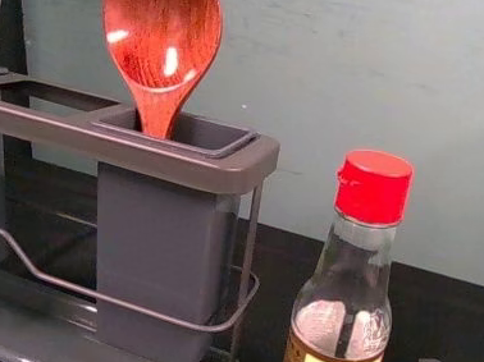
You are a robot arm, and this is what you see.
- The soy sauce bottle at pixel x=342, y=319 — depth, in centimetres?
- about 21.9cm
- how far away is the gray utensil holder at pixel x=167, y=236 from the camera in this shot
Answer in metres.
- about 0.228m
